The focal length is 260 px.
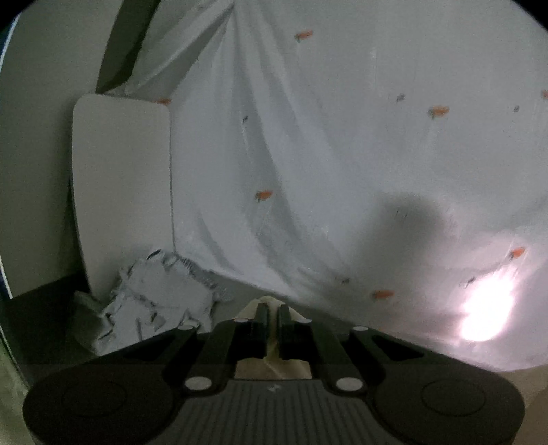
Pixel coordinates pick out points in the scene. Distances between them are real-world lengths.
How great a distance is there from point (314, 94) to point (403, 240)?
1.613 ft

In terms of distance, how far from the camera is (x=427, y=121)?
1.815ft

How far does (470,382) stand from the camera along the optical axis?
0.160 feet

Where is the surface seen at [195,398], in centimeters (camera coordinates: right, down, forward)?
(-2.1, 3.8, 5.3)

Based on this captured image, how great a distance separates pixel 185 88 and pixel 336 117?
19.65 inches

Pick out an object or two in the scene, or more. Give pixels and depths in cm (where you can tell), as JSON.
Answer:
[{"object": "crumpled grey-white cloth", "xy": [147, 308], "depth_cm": 50.3}, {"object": "white sheet", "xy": [343, 154], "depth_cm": 66.0}, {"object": "cream garment", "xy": [271, 359]}, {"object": "pale cushioned seat", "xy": [120, 171], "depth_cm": 55.4}]

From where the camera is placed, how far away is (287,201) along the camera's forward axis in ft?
2.420

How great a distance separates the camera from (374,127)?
61.1 centimetres

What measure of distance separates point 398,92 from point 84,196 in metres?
0.846

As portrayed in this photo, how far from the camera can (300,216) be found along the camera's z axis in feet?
2.425

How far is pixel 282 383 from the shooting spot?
0.060 meters

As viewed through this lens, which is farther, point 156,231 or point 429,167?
point 156,231

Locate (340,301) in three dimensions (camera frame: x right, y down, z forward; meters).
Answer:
(0.198, 0.180, 0.786)

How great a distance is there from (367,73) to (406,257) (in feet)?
1.789

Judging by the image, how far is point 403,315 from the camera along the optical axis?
723 millimetres

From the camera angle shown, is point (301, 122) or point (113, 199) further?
point (301, 122)

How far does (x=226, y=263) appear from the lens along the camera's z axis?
0.879 metres

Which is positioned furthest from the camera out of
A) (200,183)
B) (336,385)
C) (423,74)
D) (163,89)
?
(200,183)
